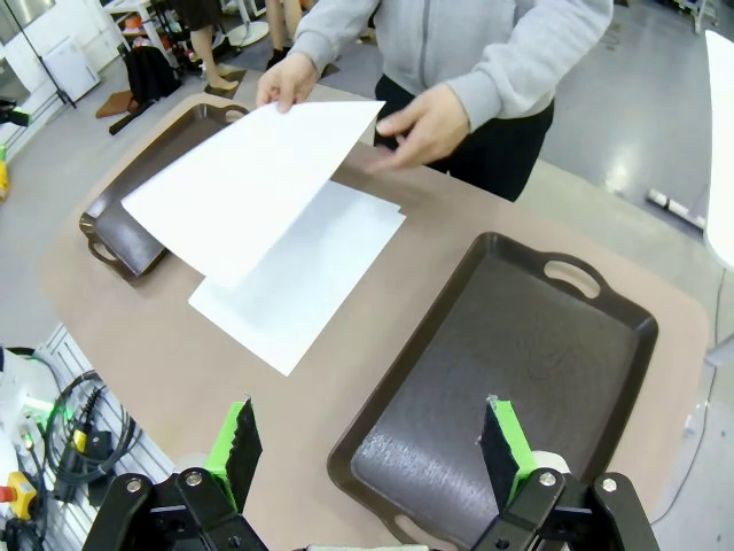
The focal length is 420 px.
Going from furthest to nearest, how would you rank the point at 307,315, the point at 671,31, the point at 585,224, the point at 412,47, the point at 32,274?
the point at 671,31 > the point at 32,274 > the point at 585,224 > the point at 412,47 > the point at 307,315

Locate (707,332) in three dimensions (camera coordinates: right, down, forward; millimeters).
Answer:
(498, 65, 462)

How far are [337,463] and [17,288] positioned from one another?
268.3 centimetres

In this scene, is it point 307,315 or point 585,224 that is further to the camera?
point 585,224

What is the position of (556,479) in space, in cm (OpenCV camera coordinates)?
(4.7, 4.8, 8.8)

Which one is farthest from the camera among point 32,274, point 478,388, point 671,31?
point 671,31

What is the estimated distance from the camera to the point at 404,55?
64.8 cm

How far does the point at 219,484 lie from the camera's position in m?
0.096

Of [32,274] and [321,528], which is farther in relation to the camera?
[32,274]

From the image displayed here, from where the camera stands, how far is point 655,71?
2074mm

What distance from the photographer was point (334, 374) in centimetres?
51.9

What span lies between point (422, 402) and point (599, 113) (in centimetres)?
215.9

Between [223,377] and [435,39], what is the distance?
61.3cm

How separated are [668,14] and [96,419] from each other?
15.904 feet

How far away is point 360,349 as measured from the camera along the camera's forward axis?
1.739ft

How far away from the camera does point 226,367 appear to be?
1.782 feet

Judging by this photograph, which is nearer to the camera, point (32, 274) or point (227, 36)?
point (32, 274)

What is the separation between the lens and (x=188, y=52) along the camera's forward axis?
2.518 m

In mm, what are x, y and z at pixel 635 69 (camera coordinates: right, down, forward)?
(1794, -1473, 2089)

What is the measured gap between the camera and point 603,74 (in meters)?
2.072

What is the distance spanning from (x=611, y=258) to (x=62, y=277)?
3.254ft

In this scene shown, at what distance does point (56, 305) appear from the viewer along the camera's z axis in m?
0.645

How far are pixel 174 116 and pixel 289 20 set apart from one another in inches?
69.52
